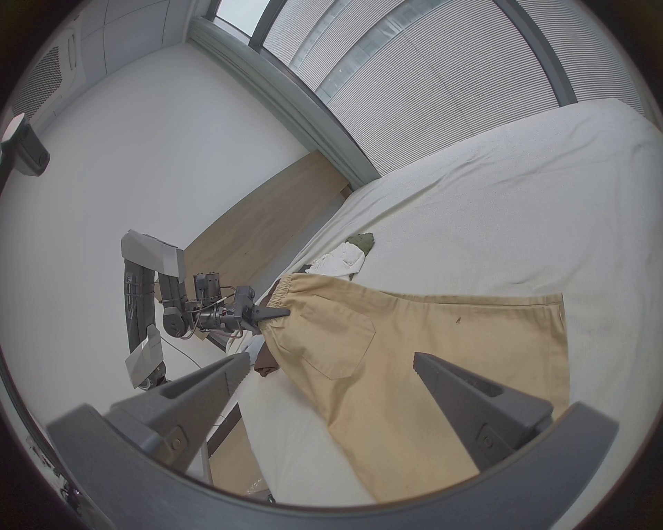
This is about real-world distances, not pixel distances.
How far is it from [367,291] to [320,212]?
1.044 meters

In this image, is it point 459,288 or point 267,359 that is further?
point 267,359

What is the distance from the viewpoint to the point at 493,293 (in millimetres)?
192

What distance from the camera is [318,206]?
1.230 m

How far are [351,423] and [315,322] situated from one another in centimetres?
17.1

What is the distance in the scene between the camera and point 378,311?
303 millimetres

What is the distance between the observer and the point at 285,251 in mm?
1081

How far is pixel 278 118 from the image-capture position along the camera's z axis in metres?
1.180

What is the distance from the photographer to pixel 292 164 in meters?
1.168

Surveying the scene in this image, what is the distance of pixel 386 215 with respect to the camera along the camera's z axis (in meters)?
0.627

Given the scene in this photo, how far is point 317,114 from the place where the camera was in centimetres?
102.8

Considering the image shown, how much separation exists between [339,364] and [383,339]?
0.080m

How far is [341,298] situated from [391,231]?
0.306 m

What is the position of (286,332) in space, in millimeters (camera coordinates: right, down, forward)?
(-78, 115, 297)

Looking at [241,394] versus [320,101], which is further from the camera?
[320,101]

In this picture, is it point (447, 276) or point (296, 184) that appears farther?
point (296, 184)

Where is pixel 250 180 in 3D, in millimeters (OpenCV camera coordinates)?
(-531, -568, 1056)

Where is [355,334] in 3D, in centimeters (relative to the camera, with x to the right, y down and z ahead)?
(4.1, 11.4, 28.8)

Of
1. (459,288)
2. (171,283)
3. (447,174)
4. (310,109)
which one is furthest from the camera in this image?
(310,109)

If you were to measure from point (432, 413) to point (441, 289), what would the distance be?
0.187 metres

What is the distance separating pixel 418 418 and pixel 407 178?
924mm

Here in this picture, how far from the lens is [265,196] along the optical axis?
1.046m

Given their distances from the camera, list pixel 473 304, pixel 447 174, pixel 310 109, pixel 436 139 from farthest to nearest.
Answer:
pixel 310 109
pixel 436 139
pixel 447 174
pixel 473 304
